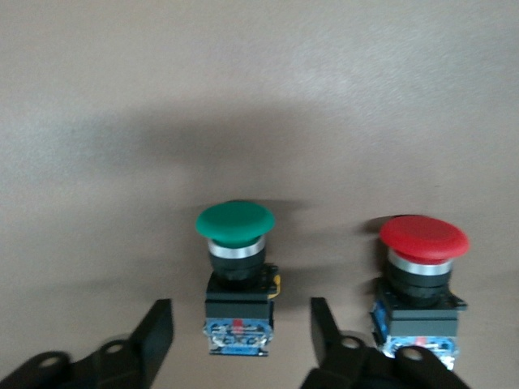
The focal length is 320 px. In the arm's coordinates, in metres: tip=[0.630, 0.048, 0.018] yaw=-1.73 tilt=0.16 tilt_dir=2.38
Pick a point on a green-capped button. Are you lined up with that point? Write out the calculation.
Green-capped button: pixel (235, 271)
Going straight down, the gripper lands at: (240, 309)
Offset right in the image: about -0.002 m
Offset up in the image: about 0.024 m
Image right, in the arm's axes = (cos(yaw), sin(yaw)) = (cos(-1.73), sin(-1.73)) = (-0.159, -0.987)
Image up, in the arm's axes = (-sin(yaw), cos(yaw)) = (0.987, -0.159)
Move = offset right * image right + offset up * image up = -0.002 * (-0.159, -0.987) + 0.024 * (0.987, -0.159) = (0.024, -0.002) m
Target = tip + move = (0.630, 0.048) + (0.024, -0.002) = (0.654, 0.046) m
Distance to move = sqrt(0.024^2 + (-0.002)^2) = 0.024 m
Lined up (within 0.02 m)? 0.024 >= 0.02, so no
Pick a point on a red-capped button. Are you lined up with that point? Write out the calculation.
Red-capped button: pixel (422, 267)
Going straight down, the gripper lands at: (240, 309)
Offset right in the image: about 0.085 m
Offset up in the image: about 0.030 m
Image right, in the arm's axes = (cos(yaw), sin(yaw)) = (cos(-1.73), sin(-1.73)) = (-0.159, -0.987)
Image up, in the arm's axes = (-sin(yaw), cos(yaw)) = (0.987, -0.159)
Move = offset right * image right + offset up * image up = 0.085 * (-0.159, -0.987) + 0.030 * (0.987, -0.159) = (0.016, -0.089) m
Target = tip + move = (0.630, 0.048) + (0.016, -0.089) = (0.646, -0.041) m
Distance to move = sqrt(0.016^2 + (-0.089)^2) = 0.090 m
Lined up (within 0.02 m)? 0.090 >= 0.02, so no
